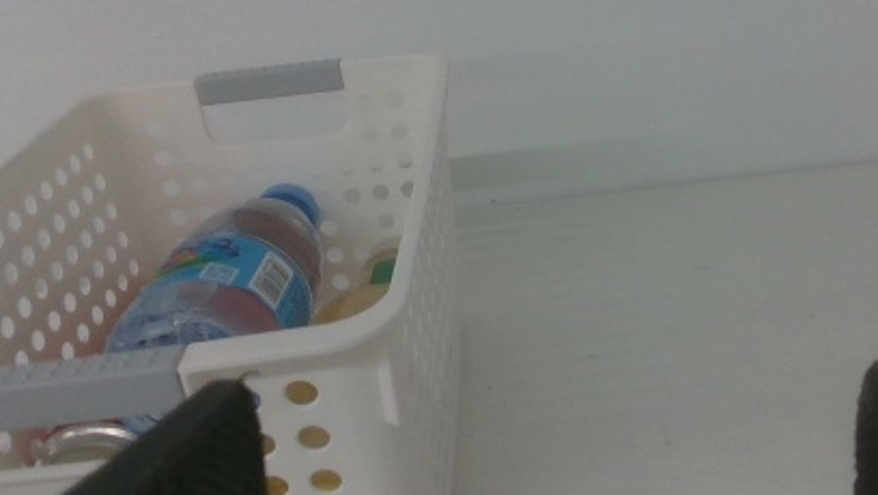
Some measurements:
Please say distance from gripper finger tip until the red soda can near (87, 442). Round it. approx. 18 cm
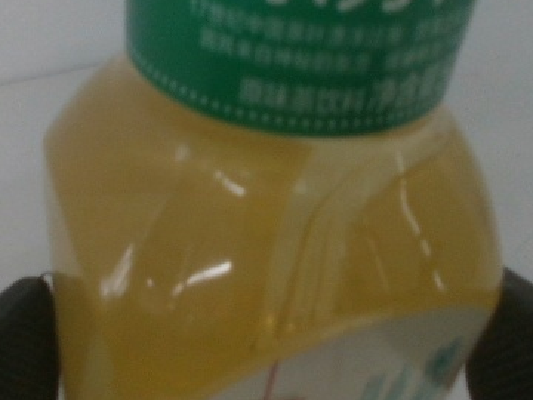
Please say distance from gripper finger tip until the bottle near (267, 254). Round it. approx. 15 cm
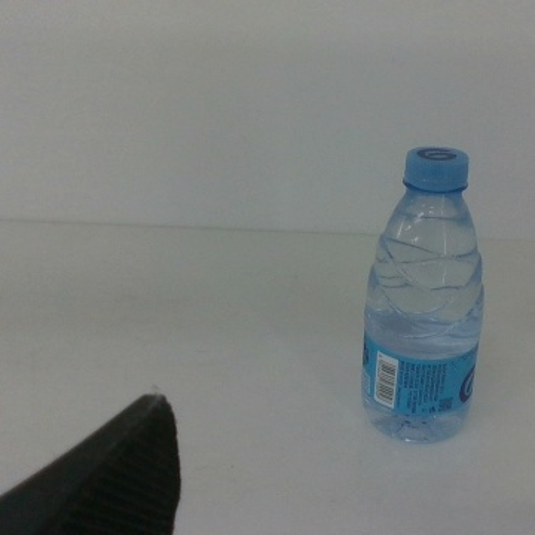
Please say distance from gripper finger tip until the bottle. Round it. approx. 23 cm
